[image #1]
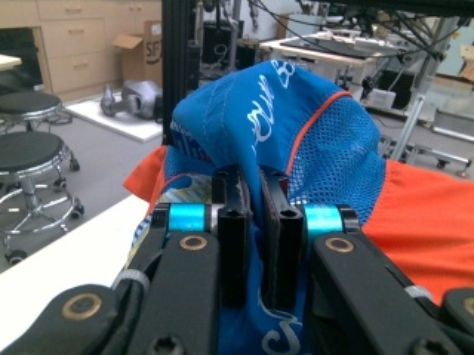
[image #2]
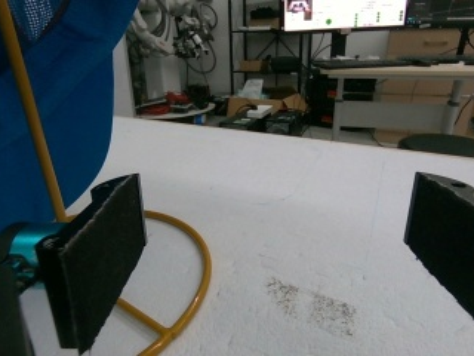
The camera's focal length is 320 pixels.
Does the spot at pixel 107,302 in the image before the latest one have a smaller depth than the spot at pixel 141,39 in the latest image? Yes
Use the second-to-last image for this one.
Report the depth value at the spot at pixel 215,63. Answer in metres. 3.71
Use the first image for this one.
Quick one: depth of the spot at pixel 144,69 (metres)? 2.79
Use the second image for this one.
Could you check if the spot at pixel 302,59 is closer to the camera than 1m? No
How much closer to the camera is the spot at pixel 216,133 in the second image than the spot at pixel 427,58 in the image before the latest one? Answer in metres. 1.38
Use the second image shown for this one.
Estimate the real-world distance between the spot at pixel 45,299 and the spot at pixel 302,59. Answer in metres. 3.21
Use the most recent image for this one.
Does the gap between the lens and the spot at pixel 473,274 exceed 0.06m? Yes
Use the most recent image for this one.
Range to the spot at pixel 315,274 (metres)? 0.20
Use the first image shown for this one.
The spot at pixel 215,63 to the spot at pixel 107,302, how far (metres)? 3.91
